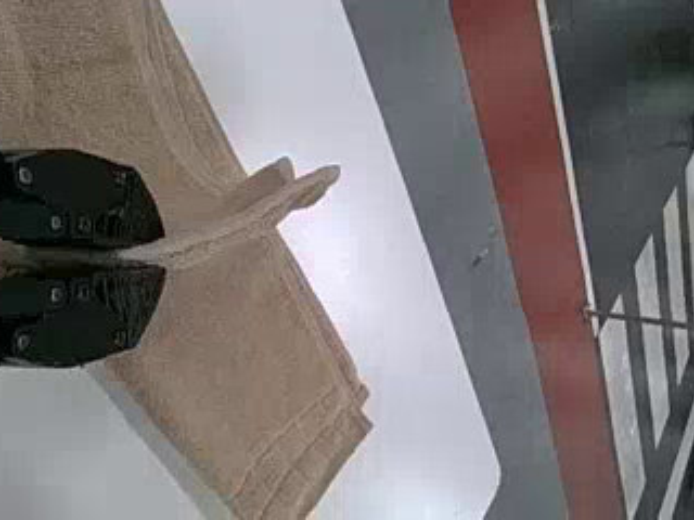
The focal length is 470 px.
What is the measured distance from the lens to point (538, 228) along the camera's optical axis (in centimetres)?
280.5

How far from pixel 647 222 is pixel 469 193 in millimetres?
2715

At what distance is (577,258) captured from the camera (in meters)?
3.142

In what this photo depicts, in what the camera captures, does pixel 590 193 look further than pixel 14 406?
Yes

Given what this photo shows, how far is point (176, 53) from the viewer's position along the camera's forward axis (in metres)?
0.317

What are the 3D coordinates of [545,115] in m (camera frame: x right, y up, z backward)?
(1.136, 0.830, -2.743)

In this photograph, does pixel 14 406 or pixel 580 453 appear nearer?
pixel 14 406

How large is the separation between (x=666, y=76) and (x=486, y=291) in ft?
11.272

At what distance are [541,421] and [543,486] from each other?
18.22 inches

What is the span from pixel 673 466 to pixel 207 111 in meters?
6.272

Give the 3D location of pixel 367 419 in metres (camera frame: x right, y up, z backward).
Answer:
(0.020, -0.159, -0.469)

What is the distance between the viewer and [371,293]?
489 millimetres

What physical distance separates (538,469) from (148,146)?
3310 mm

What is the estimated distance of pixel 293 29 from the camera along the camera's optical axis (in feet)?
1.308

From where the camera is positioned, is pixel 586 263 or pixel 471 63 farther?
pixel 586 263

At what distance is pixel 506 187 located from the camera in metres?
2.525

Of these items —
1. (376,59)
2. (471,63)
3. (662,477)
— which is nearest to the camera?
(376,59)

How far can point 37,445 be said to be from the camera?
281 mm

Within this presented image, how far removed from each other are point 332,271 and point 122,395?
0.688 ft

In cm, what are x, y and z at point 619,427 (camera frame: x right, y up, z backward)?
(216.0, -133.9, -382.5)

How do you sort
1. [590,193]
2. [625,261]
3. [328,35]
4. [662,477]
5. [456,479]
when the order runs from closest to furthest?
1. [328,35]
2. [456,479]
3. [590,193]
4. [625,261]
5. [662,477]

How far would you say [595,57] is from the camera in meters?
3.162

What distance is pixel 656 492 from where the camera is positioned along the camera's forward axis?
15.216 ft
